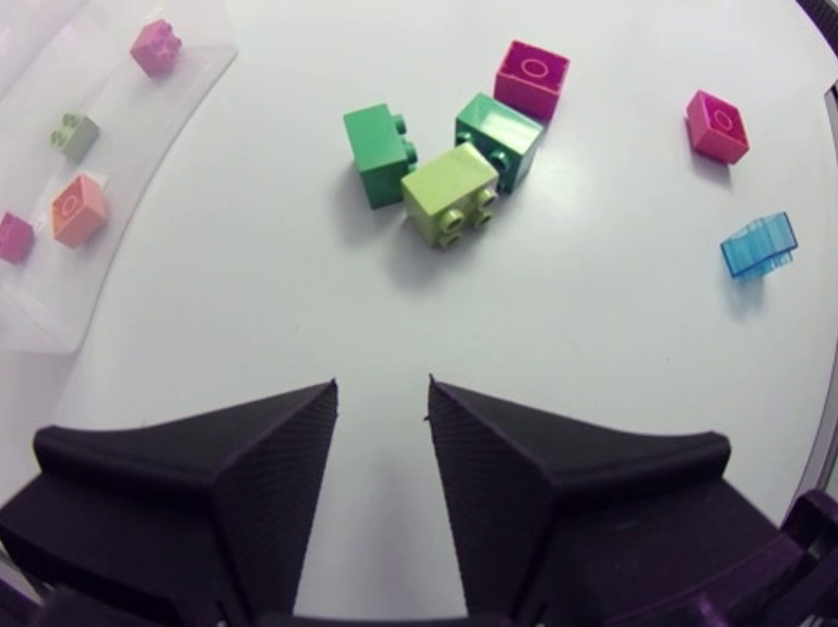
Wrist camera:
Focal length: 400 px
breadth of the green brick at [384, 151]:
22 millimetres
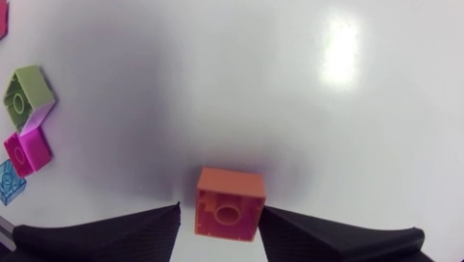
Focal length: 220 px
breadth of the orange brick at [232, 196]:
34 millimetres
